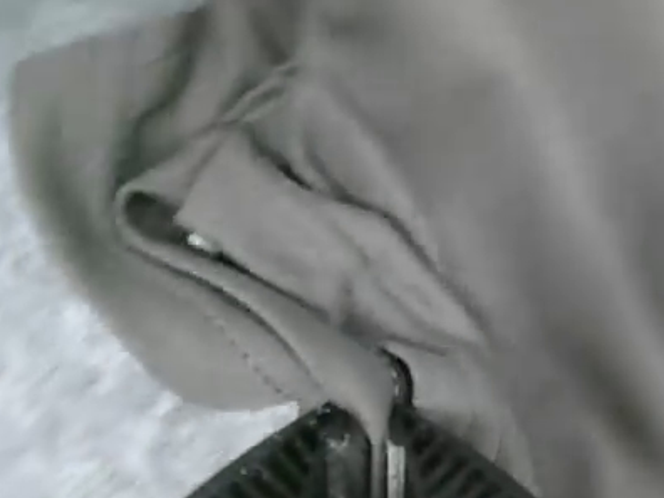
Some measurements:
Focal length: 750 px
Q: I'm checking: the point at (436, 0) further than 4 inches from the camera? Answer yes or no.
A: yes
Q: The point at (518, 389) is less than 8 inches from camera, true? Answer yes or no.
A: yes
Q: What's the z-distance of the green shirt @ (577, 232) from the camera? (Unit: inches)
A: approximately 5.8 inches
